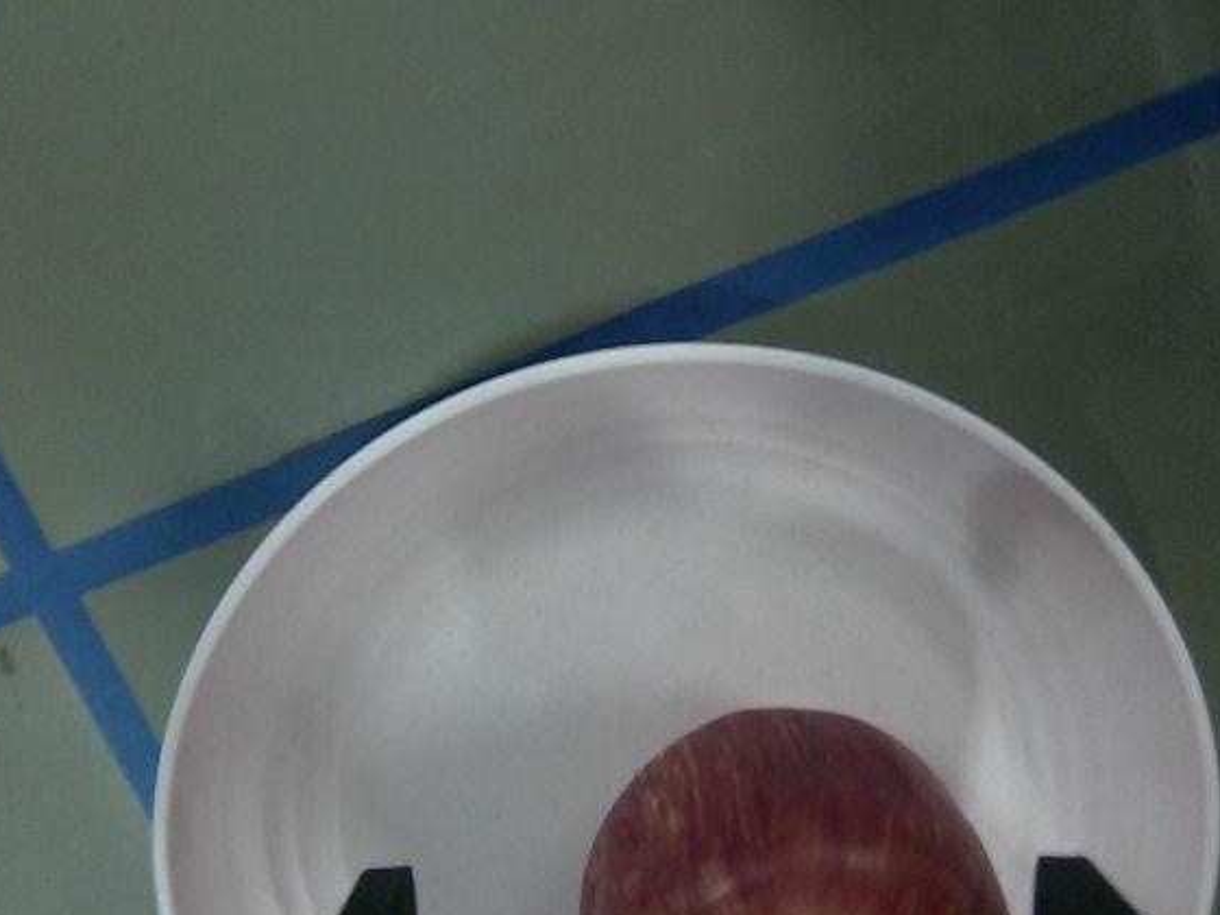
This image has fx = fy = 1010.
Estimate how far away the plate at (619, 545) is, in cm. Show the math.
Actual size ≈ 18.0 cm
Edge pixels: (164, 755), (1170, 616)
Size in the image = √((1170 − 164)² + (755 − 616)²) = 1016 px
Depth = focal length × actual size ÷ size in the image = 1010 × 18.0 ÷ 1016 = 17.9 cm
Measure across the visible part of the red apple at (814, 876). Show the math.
Actual size ≈ 6.6 cm
Edge pixels: (584, 876), (994, 876)
Size in the image = 994 − 584 = 410 px
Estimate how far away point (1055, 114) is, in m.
0.183
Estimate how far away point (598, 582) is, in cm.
19.8
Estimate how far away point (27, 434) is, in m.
0.194
